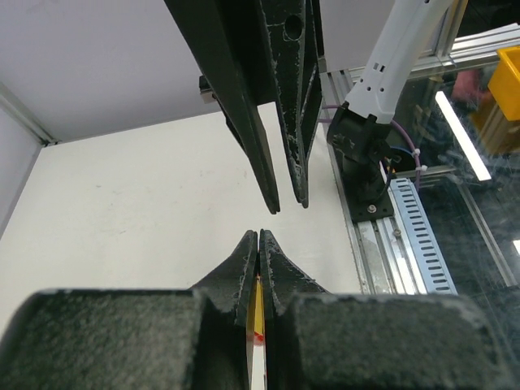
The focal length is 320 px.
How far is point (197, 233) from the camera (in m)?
0.58
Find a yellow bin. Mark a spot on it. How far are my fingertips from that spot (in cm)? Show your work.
Where the fingertips would meet: pixel (260, 236), depth ≈ 14.9 cm
Yellow bin: pixel (504, 83), depth ≈ 57.1 cm
Forward = object depth - fingertip depth = 57.1 - 14.9 = 42.2 cm
Right of the fingertips ≈ 44.4 cm
Down from the fingertips ≈ -22.6 cm
Distance = sqrt(forward^2 + right^2 + down^2) = sqrt(42.2^2 + 44.4^2 + (-22.6)^2) = 65.3 cm
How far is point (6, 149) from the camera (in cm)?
74.7
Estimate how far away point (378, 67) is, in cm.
42.0
